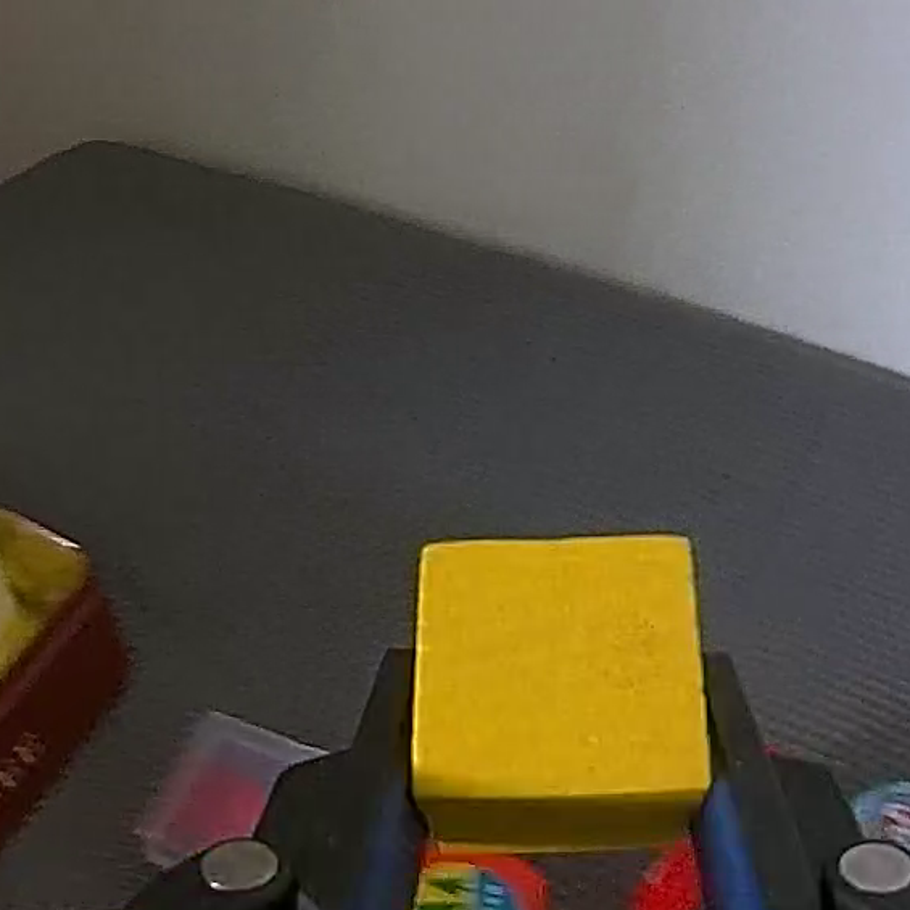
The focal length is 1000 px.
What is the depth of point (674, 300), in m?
0.487
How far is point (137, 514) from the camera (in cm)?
36.0
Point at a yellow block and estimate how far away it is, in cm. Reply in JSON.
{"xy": [558, 685], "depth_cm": 10.0}
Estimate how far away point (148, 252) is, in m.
0.515
